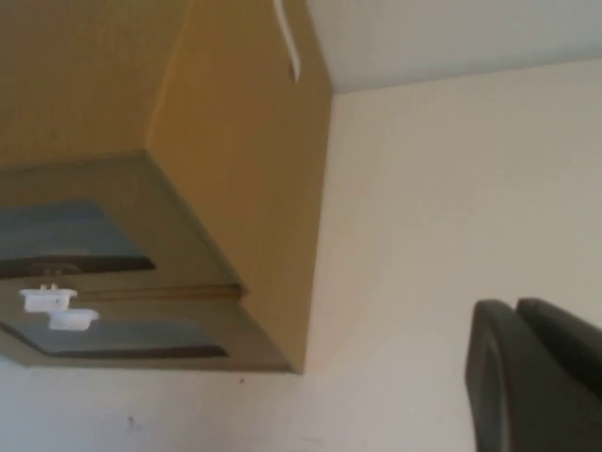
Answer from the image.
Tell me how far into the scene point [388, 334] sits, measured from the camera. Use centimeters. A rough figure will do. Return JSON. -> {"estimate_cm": 48}
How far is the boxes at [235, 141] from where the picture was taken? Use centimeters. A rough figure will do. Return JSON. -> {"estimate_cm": 35}
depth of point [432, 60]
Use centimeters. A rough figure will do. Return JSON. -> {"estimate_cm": 62}
